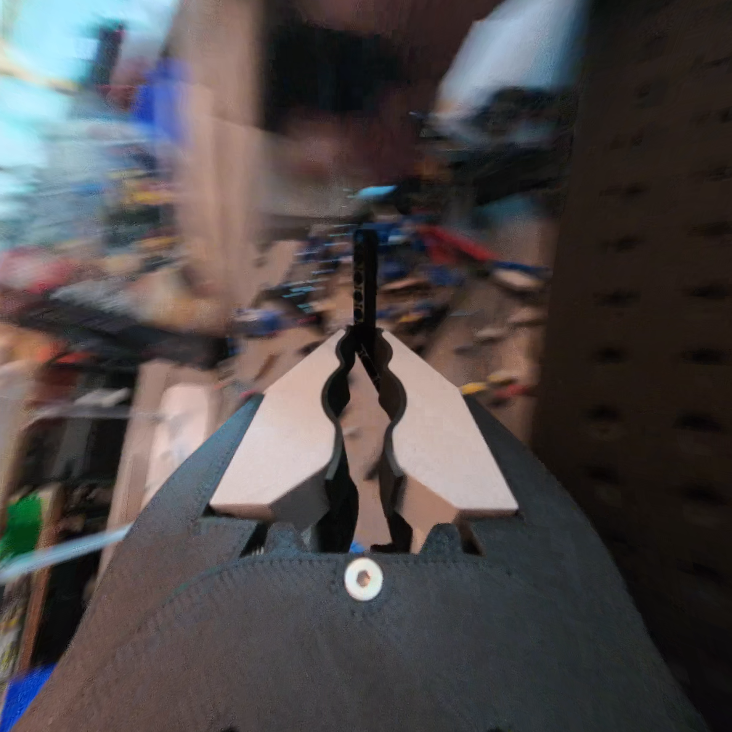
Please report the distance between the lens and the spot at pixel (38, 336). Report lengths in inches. 10.7in
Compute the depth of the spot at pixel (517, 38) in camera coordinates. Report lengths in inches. 7.3in
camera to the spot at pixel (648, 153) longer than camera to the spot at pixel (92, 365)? No
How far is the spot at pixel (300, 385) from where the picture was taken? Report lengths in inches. 3.9in
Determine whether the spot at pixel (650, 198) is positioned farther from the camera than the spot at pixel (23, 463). No
